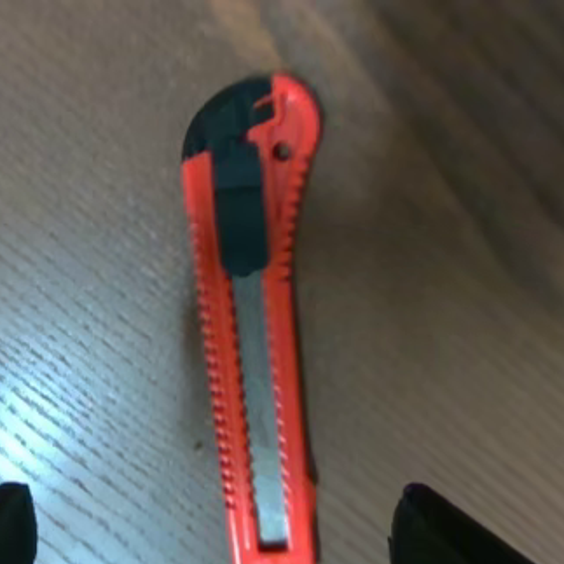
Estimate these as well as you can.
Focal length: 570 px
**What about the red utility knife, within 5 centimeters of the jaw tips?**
No.

